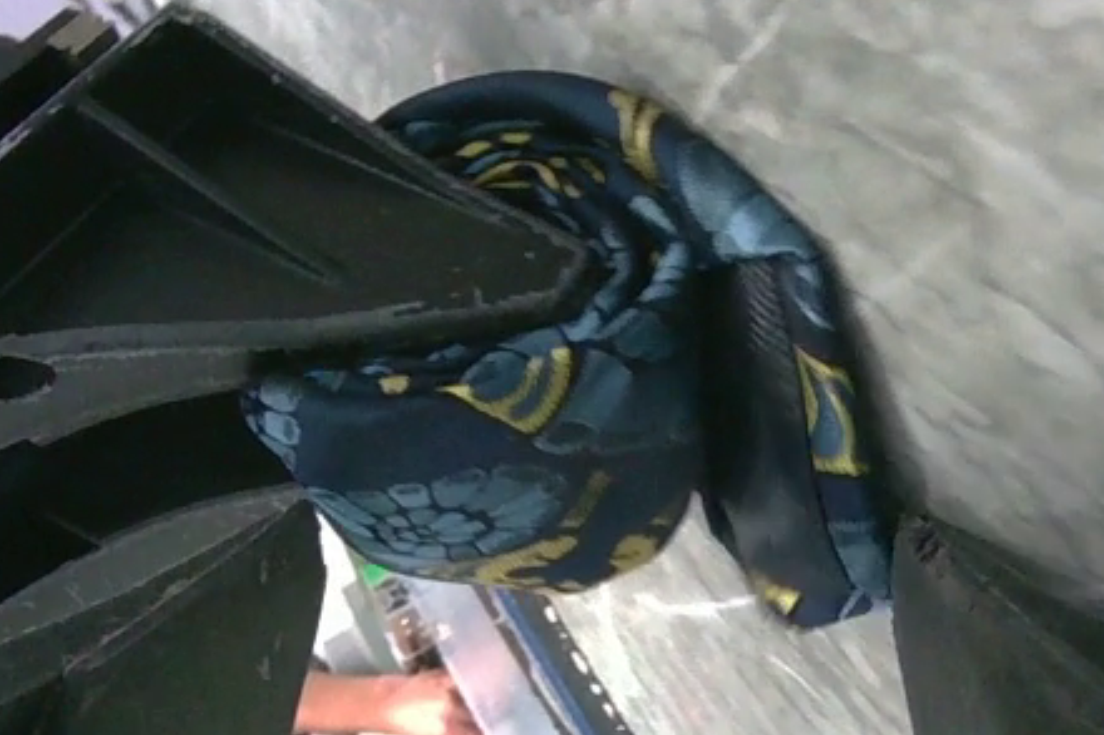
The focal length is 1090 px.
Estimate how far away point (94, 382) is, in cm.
15.2
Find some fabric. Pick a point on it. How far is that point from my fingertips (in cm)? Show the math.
Where the fingertips would meet: at (602, 536), depth ≈ 14.9 cm
Fabric: at (495, 460), depth ≈ 15.0 cm
Ahead = object depth − fingertip depth = 15.0 − 14.9 = 0.1 cm
Right of the fingertips ≈ -1.5 cm
Down from the fingertips ≈ -1.0 cm
Total distance = √(ahead² + right² + down²) = √(0.1² + (-1.5)² + (-1.0)²) = 1.8 cm
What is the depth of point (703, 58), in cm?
14.4
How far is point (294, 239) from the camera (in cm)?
16.3
